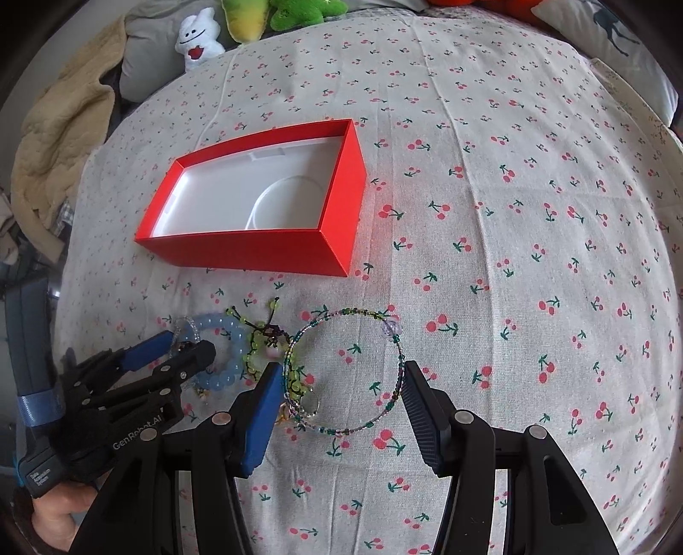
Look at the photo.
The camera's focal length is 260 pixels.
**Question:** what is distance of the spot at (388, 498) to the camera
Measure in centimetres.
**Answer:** 11.9 cm

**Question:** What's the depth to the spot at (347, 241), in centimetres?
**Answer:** 16.2 cm

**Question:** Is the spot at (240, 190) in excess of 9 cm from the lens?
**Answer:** yes

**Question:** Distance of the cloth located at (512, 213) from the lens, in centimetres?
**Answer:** 15.5 cm

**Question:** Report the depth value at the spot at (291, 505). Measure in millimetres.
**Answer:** 129 mm

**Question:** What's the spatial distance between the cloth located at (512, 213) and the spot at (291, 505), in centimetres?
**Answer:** 25.1 cm

